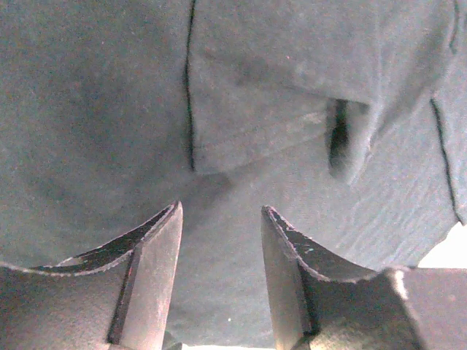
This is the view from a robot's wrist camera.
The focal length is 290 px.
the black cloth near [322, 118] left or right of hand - Right
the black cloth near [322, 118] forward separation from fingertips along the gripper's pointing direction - 0.075 metres
